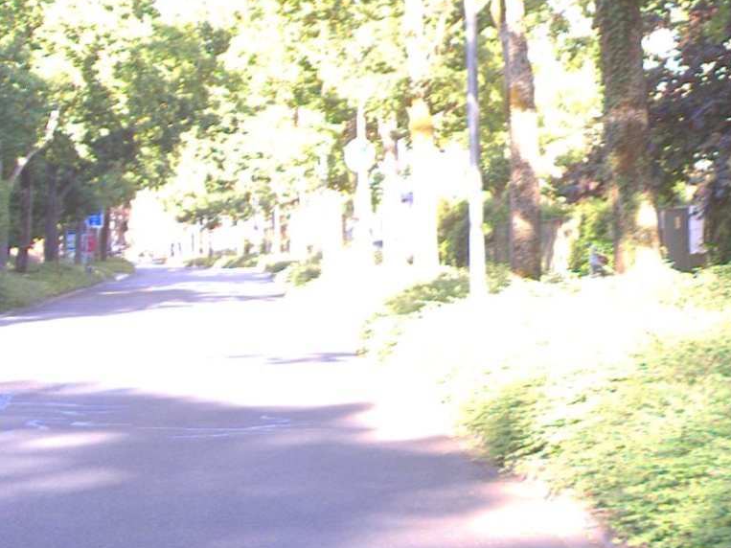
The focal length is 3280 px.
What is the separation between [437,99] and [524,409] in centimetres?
3622

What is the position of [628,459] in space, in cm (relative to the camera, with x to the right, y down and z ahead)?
(127, 89, 1583)

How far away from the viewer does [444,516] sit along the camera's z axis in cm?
1854

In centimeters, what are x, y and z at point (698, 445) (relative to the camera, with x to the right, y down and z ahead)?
(152, 78, 1493)

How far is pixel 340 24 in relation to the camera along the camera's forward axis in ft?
238

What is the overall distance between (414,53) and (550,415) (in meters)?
37.8

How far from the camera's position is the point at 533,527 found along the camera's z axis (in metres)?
17.8

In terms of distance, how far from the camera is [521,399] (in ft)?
76.7

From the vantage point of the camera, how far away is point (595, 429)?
18393mm

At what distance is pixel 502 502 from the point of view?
19.6 meters

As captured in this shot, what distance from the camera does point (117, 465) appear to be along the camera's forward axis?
22566 mm

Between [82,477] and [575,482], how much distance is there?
4.21 metres

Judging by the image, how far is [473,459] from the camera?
23403mm

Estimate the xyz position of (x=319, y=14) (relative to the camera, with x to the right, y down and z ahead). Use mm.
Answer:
(-1028, -5709, 72692)

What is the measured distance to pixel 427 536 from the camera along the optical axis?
17.2 metres
